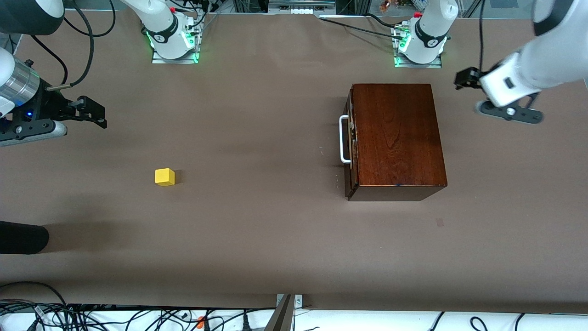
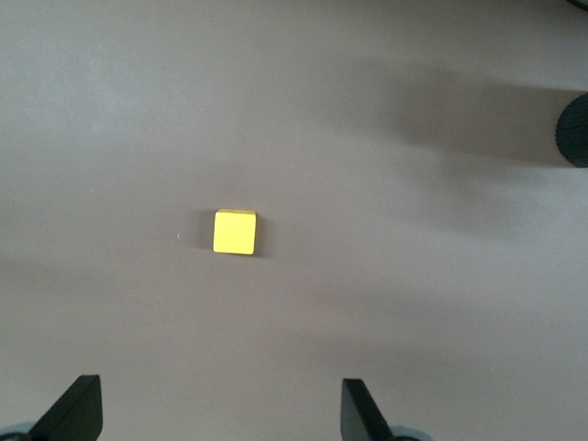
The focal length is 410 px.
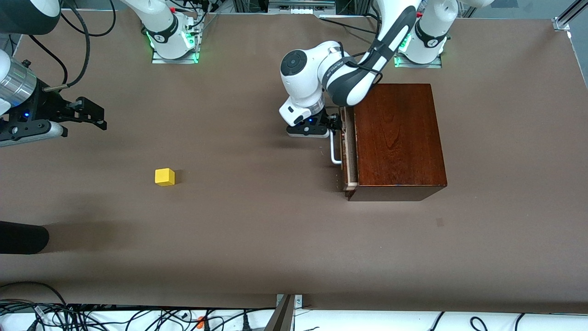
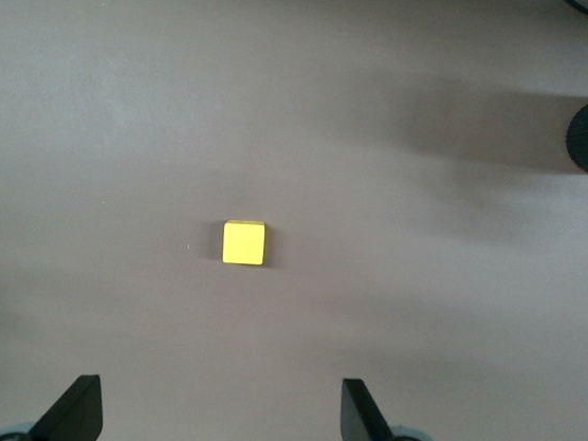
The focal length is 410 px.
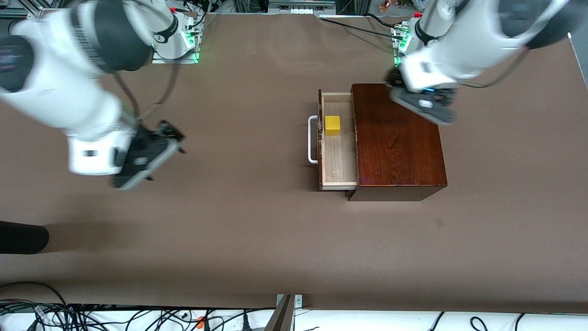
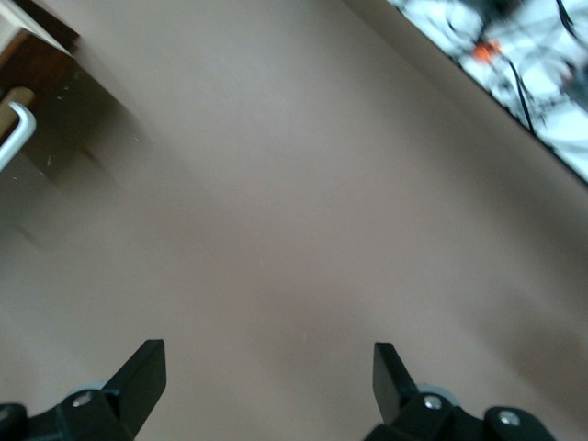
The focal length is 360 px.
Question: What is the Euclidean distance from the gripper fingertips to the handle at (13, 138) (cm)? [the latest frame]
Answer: Distance is 44.4cm.

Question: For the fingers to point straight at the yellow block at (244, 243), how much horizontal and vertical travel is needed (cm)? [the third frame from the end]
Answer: Approximately 0.4cm right and 1.5cm up.

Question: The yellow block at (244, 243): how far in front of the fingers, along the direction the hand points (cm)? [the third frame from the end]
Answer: Around 34.3cm forward.

